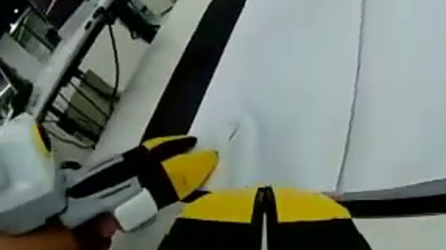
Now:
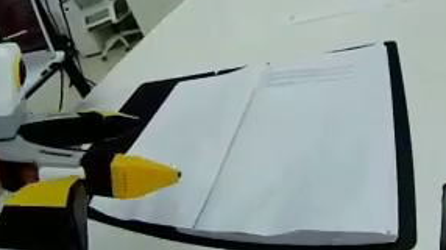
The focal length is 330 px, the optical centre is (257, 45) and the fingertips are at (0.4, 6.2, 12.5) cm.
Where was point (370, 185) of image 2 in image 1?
out of view
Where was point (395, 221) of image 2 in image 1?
out of view
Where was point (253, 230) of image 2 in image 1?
out of view
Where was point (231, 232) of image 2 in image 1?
[422, 182]
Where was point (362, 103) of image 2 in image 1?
out of view
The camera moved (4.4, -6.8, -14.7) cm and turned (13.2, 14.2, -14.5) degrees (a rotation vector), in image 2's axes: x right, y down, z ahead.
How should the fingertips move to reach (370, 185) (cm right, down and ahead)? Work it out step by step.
Same point in image 1: out of view, so can't triangulate
Depth ~ 25.8 cm
Right of the camera ~ 9.8 cm
Down from the camera ~ 12.1 cm
Offset = (right, down, depth) - fingertips = (9.8, 12.1, 25.8) - (0.4, 6.2, 12.5) = (9.4, 5.9, 13.3) cm
Between the fingers? no
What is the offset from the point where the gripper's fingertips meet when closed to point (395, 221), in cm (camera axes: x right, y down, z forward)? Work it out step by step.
Same point in image 1: out of view, so can't triangulate
Depth ~ 21.7 cm
Right of the camera ~ 10.8 cm
Down from the camera ~ 13.8 cm
Offset = (right, down, depth) - fingertips = (10.8, 13.8, 21.7) - (0.4, 6.2, 12.5) = (10.4, 7.6, 9.2) cm
Between the fingers? no
